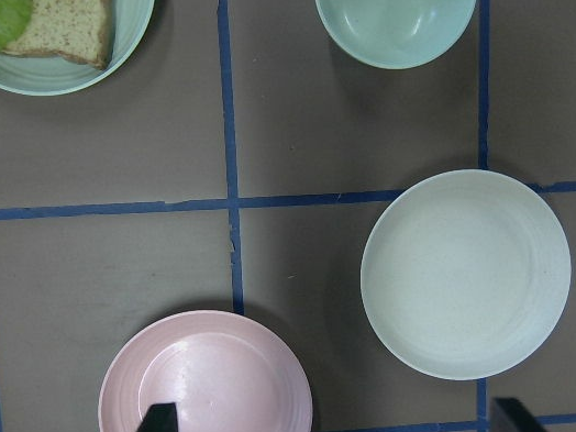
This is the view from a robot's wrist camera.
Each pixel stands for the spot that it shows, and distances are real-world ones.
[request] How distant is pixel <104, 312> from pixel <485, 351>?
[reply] Roughly 37.9 centimetres.
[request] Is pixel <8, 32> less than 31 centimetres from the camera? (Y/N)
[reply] N.
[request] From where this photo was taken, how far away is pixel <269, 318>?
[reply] Roughly 50.5 centimetres.
